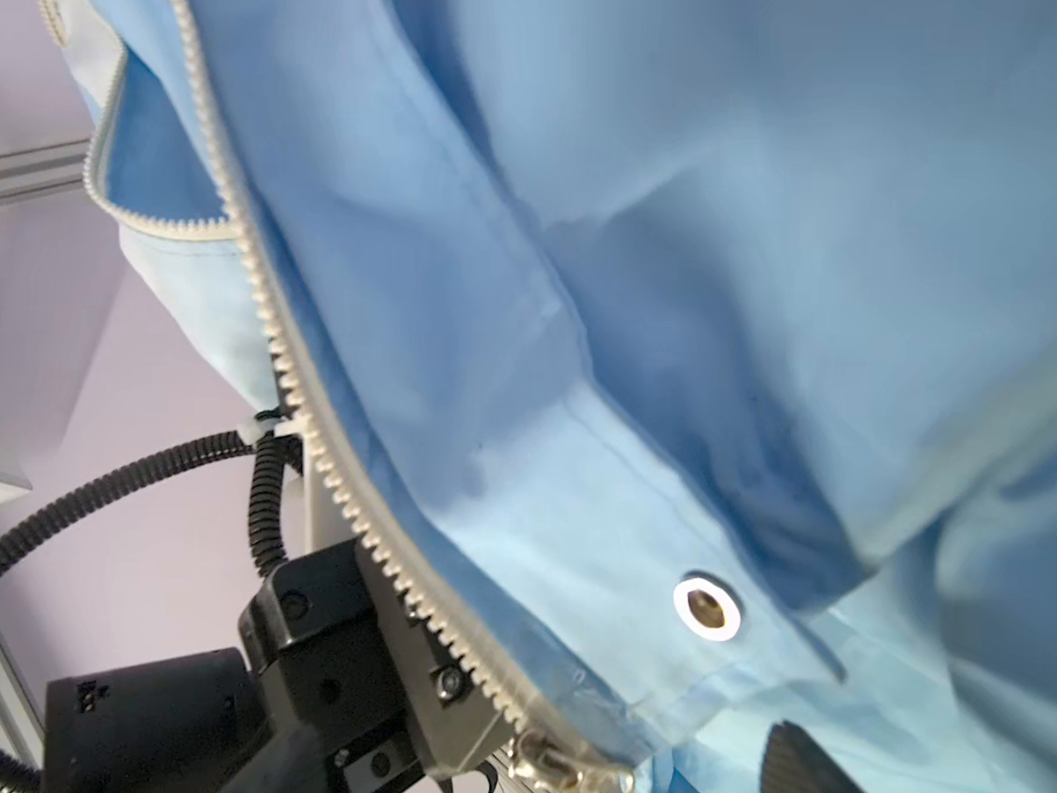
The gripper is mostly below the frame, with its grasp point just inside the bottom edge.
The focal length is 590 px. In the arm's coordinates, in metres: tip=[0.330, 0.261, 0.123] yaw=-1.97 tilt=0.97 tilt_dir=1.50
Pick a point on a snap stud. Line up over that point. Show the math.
Snap stud: pixel (705, 611)
Spot straight below the gripper: (669, 642)
Offset right in the image ≈ 0.002 m
Offset up in the image ≈ 0.010 m
Image right, in the arm's axes = (cos(yaw), sin(yaw)) = (cos(-1.97), sin(-1.97)) = (-0.389, -0.921)
Image up, in the arm's axes = (-sin(yaw), cos(yaw)) = (0.921, -0.389)
Move = offset right * image right + offset up * image up = 0.002 * (-0.389, -0.921) + 0.010 * (0.921, -0.389) = (0.008, -0.006) m
Target = tip + move = (0.330, 0.261) + (0.008, -0.006) = (0.338, 0.255) m
Distance to move = sqrt(0.008^2 + (-0.006)^2) = 0.010 m
Already lined up (within 0.02 m)? 0.010 < 0.02, so yes
